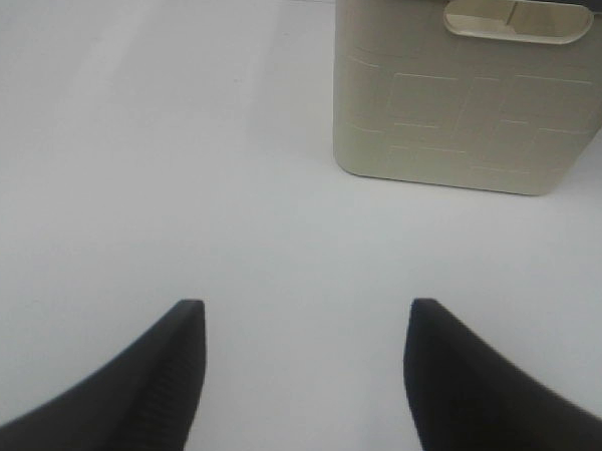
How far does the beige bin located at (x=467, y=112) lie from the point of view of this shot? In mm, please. 387 millimetres
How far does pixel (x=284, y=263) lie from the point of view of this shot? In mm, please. 418 millimetres
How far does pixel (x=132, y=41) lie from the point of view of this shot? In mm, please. 583 millimetres
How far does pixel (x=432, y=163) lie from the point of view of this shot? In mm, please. 445 millimetres
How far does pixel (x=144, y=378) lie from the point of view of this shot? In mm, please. 83 millimetres
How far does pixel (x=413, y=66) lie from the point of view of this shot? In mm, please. 358 millimetres
